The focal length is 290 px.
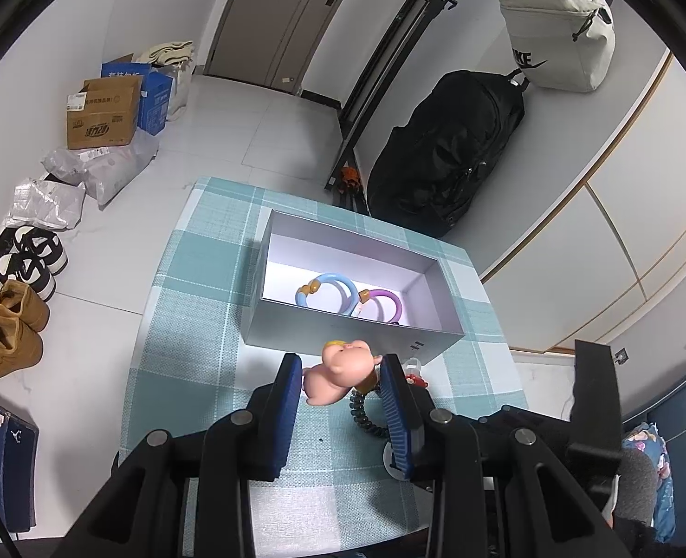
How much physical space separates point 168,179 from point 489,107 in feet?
3.39

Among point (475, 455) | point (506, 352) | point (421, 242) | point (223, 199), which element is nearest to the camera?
point (475, 455)

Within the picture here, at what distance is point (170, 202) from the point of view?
0.82 m

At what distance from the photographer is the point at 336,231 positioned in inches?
10.22

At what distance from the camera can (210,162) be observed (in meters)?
1.04

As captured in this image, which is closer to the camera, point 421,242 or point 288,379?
point 288,379

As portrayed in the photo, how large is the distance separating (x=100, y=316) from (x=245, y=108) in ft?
5.13

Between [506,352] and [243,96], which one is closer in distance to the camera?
[506,352]

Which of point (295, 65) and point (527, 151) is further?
point (295, 65)

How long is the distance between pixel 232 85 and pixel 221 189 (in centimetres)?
216.3

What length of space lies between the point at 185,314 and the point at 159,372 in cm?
5.5

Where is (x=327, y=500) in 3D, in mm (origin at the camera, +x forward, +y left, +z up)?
(159, 10, -157)

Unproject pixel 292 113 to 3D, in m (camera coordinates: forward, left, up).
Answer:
(1.755, 0.348, 1.174)

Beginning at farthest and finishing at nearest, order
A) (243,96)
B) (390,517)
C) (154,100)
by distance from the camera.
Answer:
(243,96) → (154,100) → (390,517)

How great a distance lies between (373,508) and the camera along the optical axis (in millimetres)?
165

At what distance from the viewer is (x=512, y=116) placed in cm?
43.5

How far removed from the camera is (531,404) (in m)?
0.95

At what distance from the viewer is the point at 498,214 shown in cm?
52.2

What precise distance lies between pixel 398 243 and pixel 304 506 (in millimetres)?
349

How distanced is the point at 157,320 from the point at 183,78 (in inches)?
57.22

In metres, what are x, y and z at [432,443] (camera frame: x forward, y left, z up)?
(0.068, -0.025, -0.046)

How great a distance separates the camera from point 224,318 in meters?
0.22

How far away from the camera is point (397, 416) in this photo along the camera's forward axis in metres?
0.08
